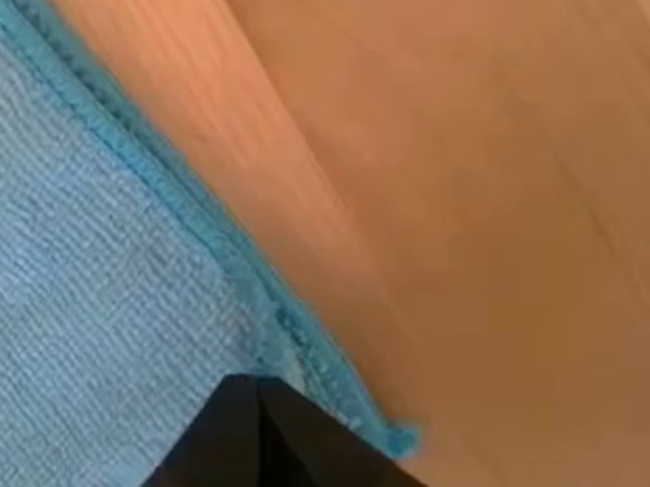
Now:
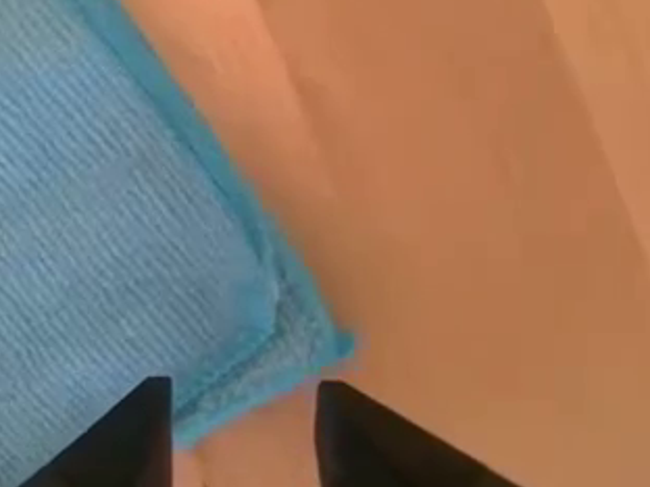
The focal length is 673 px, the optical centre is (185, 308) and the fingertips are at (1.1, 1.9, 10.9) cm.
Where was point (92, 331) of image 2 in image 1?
[121, 431]
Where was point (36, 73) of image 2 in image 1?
[39, 176]
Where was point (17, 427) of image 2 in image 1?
out of view
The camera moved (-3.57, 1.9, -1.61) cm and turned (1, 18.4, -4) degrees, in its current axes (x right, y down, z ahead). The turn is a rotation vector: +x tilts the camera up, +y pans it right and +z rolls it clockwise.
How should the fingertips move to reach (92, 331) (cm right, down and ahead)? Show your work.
Match in image 1: (121, 431)
Lens distortion: small
With the camera's turn undone = (121, 431) rotated by (-1, -18.4, 4) degrees = (-123, 442)
Shift in x = -123 - 92 = -215 px
Pixels from centre = -123 - 185 = -308 px
Depth = (focal length * move right - pixels from centre * move ahead) / shift = (673 * (-3.57) - (-308) * (-1.61)) / (-215) = (-2402.61 - 495.88) / (-215) = -2898.49 / (-215) = 13.5 cm
Right of the camera = (x - centre x) * depth / focal length = (92 - 185) * 13.5 / 673 = -1.9 cm
Down from the camera = (y - centre y) * depth / focal length = (331 - 308) * 13.5 / 673 = 0.5 cm
Offset = (right, down, depth) - fingertips = (-1.9, 0.5, 13.5) - (1.1, 1.9, 10.9) = (-3.0, -1.4, 2.6) cm
Between the fingers? no
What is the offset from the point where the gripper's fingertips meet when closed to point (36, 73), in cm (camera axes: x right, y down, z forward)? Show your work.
Match in image 1: (39, 176)
Lens distortion: small
With the camera's turn undone = (39, 176) rotated by (-1, -18.4, 4) degrees = (-201, 152)
Shift in x = -201 - 36 = -237 px
Pixels from centre = -201 - 185 = -386 px
Depth = (focal length * move right - pixels from centre * move ahead) / shift = (673 * (-3.57) - (-386) * (-1.61)) / (-237) = (-2402.61 - 621.46) / (-237) = -3024.07 / (-237) = 12.8 cm
Right of the camera = (x - centre x) * depth / focal length = (36 - 185) * 12.8 / 673 = -2.8 cm
Down from the camera = (y - centre y) * depth / focal length = (73 - 308) * 12.8 / 673 = -4.5 cm
Offset = (right, down, depth) - fingertips = (-2.8, -4.5, 12.8) - (1.1, 1.9, 10.9) = (-3.9, -6.4, 1.9) cm
Between the fingers? no
